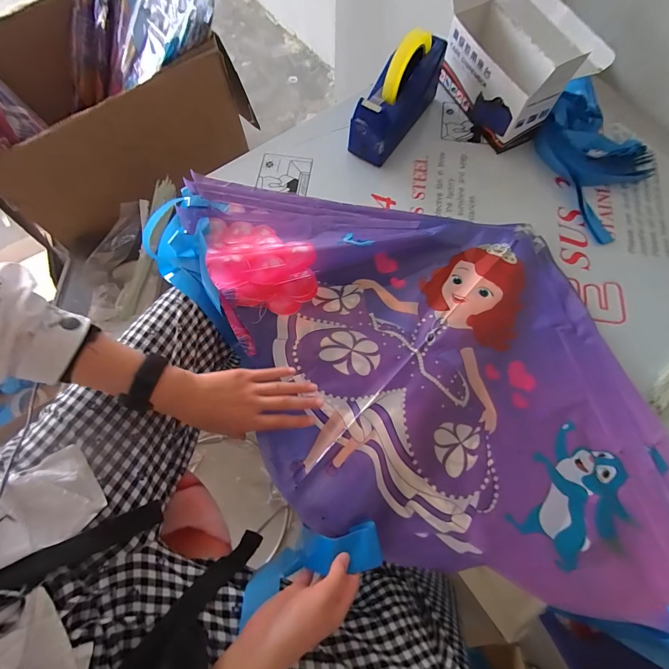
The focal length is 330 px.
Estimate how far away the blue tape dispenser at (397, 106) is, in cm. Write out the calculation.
Edge pixels: (441, 37), (356, 156)
Physical size ≈ 24.5 cm
Apparent size = √((441 − 356)² + (156 − 37)²) = 146 px
Distance from the camera = focal length × physical size ÷ apparent size = 330 × 24.5 ÷ 146 = 55.4 cm
